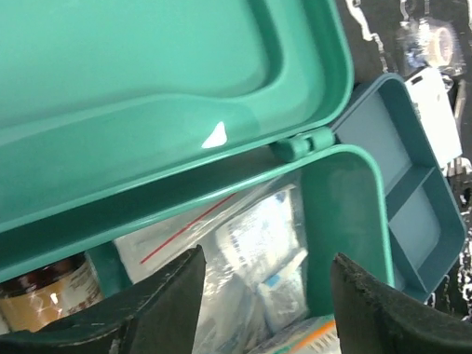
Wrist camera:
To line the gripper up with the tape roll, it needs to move 14.4cm right.
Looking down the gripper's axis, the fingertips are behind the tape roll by 23.4cm.
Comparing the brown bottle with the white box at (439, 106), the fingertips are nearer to the brown bottle.
